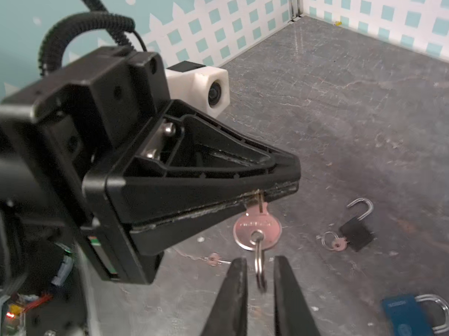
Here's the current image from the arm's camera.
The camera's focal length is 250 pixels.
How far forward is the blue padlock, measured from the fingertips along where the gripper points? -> The blue padlock is 0.074 metres ahead.
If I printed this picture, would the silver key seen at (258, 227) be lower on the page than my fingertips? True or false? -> False.
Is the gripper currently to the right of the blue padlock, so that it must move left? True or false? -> false
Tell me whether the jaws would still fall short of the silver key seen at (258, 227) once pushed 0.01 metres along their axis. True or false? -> true
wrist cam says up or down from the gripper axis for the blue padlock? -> Direction: down.
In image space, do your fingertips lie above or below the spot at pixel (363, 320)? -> The fingertips appear above the spot at pixel (363, 320) in the image.
